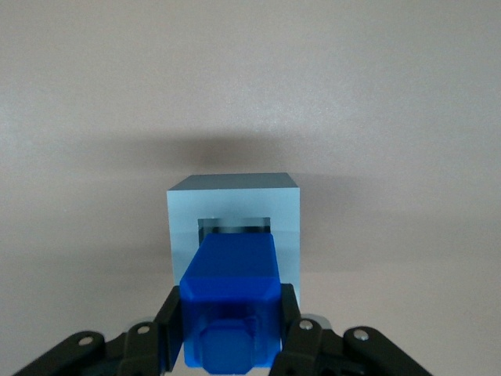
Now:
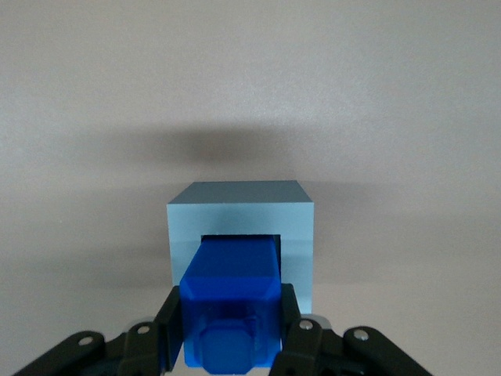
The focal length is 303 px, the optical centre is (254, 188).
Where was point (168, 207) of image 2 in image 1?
[168, 194]
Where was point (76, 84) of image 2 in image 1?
[83, 82]
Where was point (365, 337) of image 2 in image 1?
on the gripper
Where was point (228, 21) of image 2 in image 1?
[225, 26]
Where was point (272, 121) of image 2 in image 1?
[264, 119]
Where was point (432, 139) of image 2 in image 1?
[412, 138]
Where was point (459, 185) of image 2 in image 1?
[437, 181]
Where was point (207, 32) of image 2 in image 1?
[205, 36]
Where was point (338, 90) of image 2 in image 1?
[326, 91]
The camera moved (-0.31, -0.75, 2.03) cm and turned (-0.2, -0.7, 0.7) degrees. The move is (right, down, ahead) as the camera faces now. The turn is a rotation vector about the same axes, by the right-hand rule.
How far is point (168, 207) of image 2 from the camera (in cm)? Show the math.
In image 1: (168, 194)
Lens distortion: small
With the camera's turn undone = (168, 194) rotated by (0.2, 0.7, -0.7) degrees = (172, 194)
Parallax in y = 194 - 207 = -13 px
Pixels from centre = 194 - 188 = 6 px
Depth = (focal length * move down - pixels from centre * move ahead) / parallax = (303 * (-0.75) - 6 * 2.03) / (-13) = (-227.25 - 12.18) / (-13) = -239.43 / (-13) = 18.4 cm
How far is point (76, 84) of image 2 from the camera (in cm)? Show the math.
In image 1: (83, 82)
Lens distortion: small
With the camera's turn undone = (83, 82) rotated by (0.2, 0.7, -0.7) degrees = (86, 84)
Parallax in x = 86 - 76 = 10 px
Pixels from centre = 86 - 254 = -168 px
Depth = (focal length * move right - pixels from centre * move ahead) / parallax = (303 * (-0.31) - (-168) * 2.03) / 10 = (-93.93 - (-341.04)) / 10 = 247.11 / 10 = 24.7 cm
